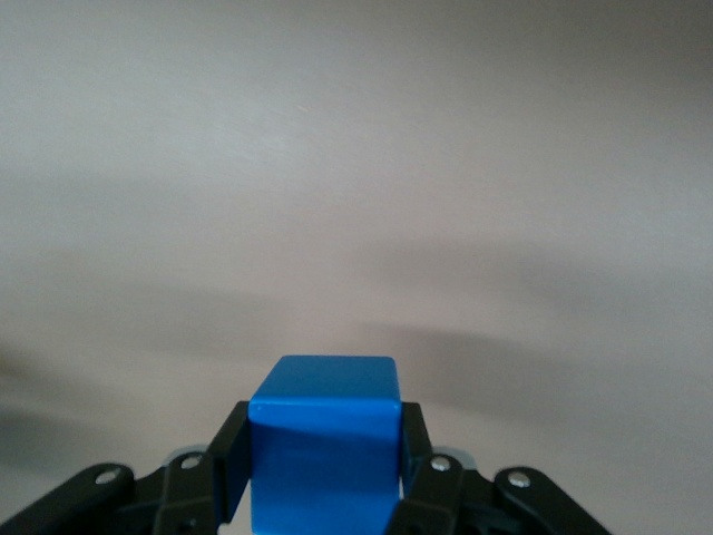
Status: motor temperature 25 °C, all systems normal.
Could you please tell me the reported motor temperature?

25 °C

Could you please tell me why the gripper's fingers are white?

They're actually black.

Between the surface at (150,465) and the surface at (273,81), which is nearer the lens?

the surface at (273,81)

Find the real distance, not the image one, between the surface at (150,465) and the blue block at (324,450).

11.2 inches

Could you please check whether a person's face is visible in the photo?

No, there isn't one.

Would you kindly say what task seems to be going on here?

The gripper seems to be holding a block, perhaps to move or place it.

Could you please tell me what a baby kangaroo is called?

A joey.

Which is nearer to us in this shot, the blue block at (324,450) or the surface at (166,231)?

the blue block at (324,450)

